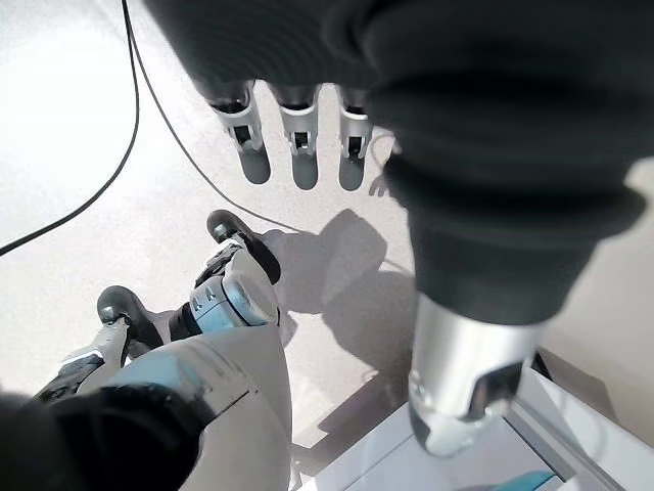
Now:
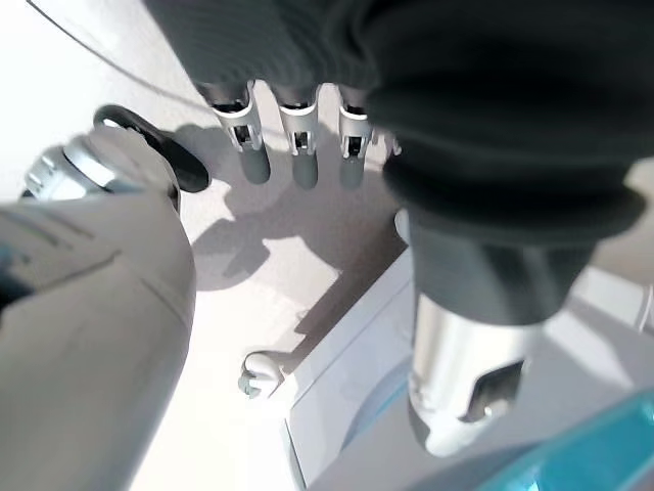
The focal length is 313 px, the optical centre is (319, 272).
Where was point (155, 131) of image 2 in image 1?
[251, 234]
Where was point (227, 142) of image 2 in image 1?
[302, 247]
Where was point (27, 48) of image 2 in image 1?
[171, 160]
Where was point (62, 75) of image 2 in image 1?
[191, 182]
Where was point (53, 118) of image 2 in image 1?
[173, 211]
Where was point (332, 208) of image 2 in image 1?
[379, 315]
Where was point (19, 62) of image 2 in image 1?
[162, 169]
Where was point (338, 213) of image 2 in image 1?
[384, 320]
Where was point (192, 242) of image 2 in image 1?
hidden
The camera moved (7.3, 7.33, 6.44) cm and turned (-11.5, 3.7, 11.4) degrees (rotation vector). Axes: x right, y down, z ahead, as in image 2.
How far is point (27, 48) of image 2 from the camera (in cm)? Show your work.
Same point in image 1: (171, 160)
Lens distortion: small
Without the rotation = (171, 160) rotated by (11.5, -3.7, -11.4) degrees = (102, 116)
Disparity in x = 102 - 27 = 75 px
Pixels from centre = 102 - 319 = -217 px
Depth = (focal length * move right - pixels from centre * move ahead) / disparity = (313 * 7.3 - (-217) * 6.44) / 75 = (2284.9 - (-1397.48)) / 75 = 3682.38 / 75 = 49.1 cm
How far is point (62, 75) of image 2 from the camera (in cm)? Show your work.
Same point in image 1: (191, 182)
Lens distortion: too large to triangulate
Depth ≈ 52.2 cm
